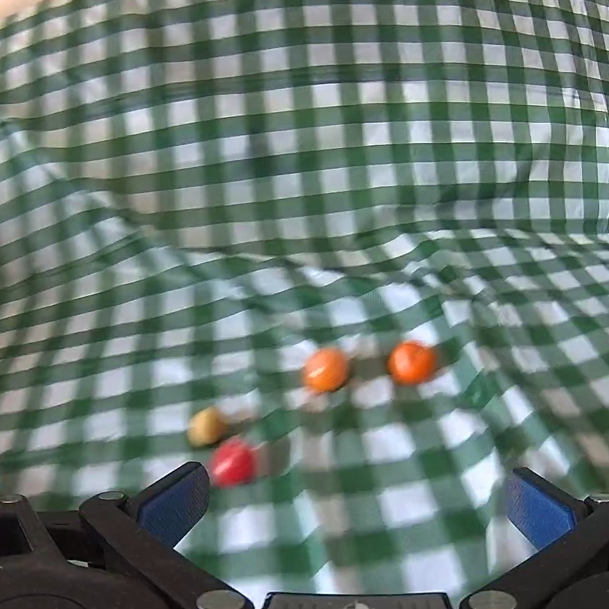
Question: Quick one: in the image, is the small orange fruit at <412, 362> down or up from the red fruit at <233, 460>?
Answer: Up.

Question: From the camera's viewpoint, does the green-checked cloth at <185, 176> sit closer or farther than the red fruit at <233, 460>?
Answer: Farther.

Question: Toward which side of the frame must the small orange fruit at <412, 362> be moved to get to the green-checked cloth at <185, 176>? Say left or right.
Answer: Left.

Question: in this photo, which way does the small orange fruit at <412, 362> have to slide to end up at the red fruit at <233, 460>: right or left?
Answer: Left.

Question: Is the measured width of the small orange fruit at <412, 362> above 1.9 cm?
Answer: Yes.

